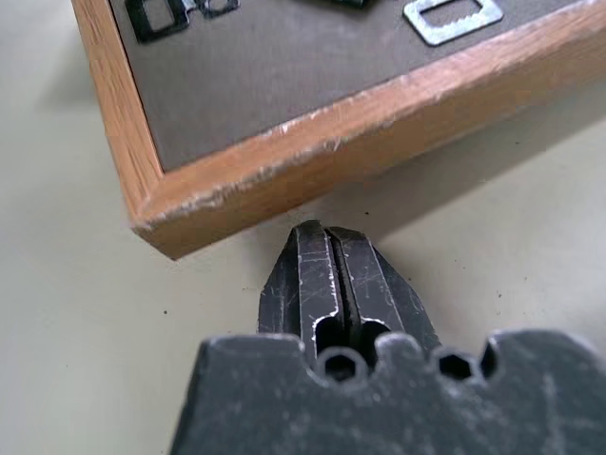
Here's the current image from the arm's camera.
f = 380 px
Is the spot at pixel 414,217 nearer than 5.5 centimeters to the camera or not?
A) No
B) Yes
A

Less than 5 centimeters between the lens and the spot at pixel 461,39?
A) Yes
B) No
B

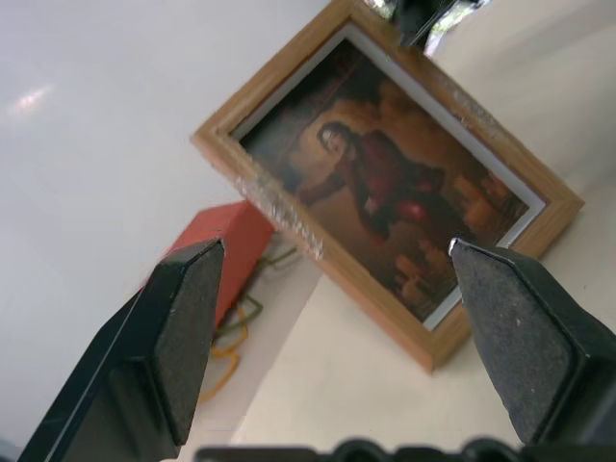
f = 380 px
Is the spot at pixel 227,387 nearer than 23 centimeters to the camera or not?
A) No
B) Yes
A

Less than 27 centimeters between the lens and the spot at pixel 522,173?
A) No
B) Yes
B

